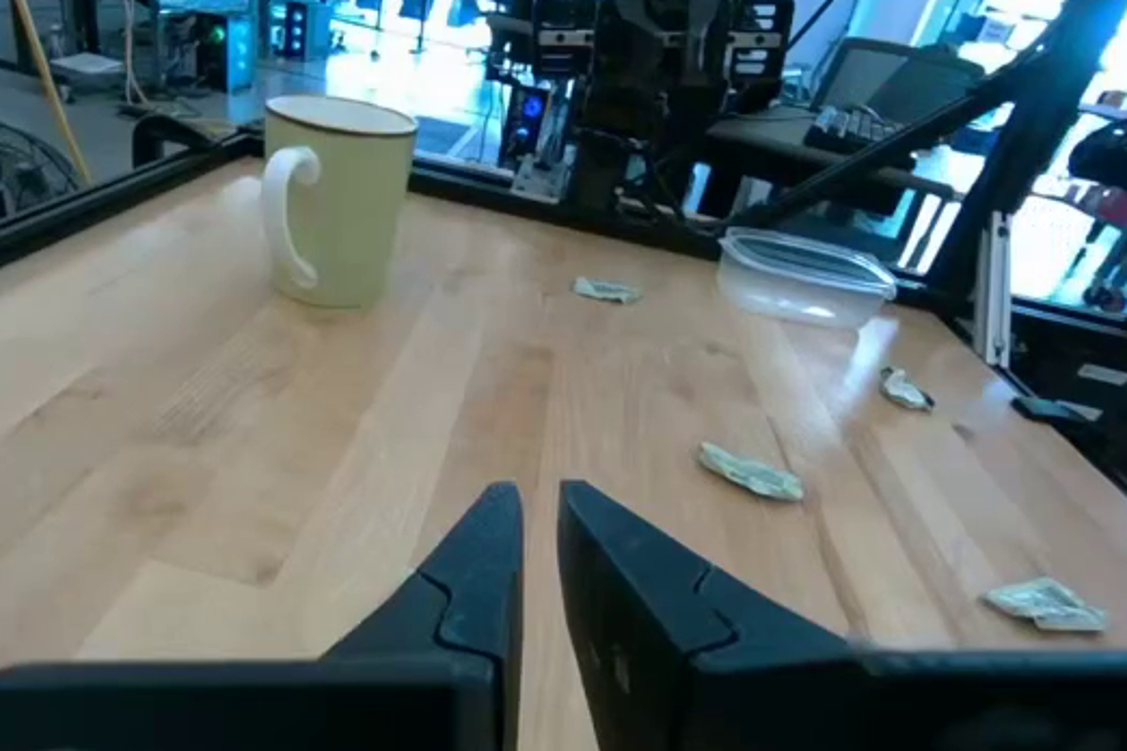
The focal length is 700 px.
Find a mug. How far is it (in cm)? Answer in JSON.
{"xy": [342, 143], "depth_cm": 40.0}
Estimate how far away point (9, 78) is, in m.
4.04
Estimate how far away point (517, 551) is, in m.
0.08
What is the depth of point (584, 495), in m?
0.10
